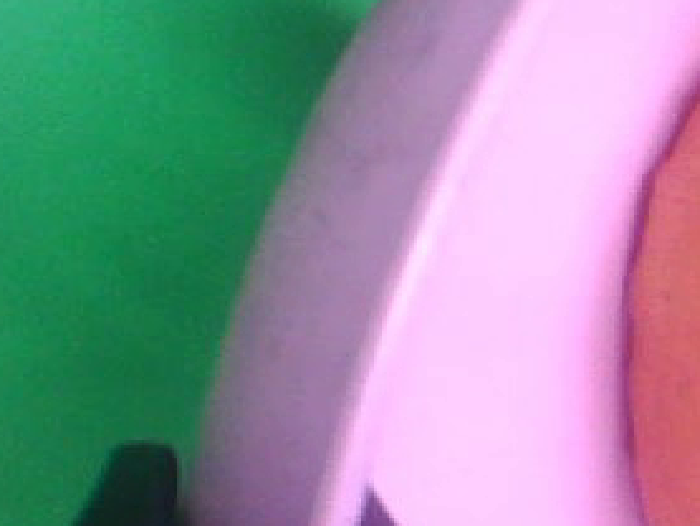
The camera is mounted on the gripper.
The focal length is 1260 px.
how far away is point <77, 155> from the camera in this shot
[cm] Answer: 23 cm.
If you measured straight from point <574, 173> to point <332, 499> with a ruler, what would you get, in cm? Answer: 8 cm.
Work out how far point <223, 150> is from the camera's viewpoint. [cm] Answer: 25 cm.
is point <183, 206> nearer to camera compared to point <574, 173> Answer: Nope.
Which is closer: point <26, 236>, point <332, 499>? Answer: Point <332, 499>.
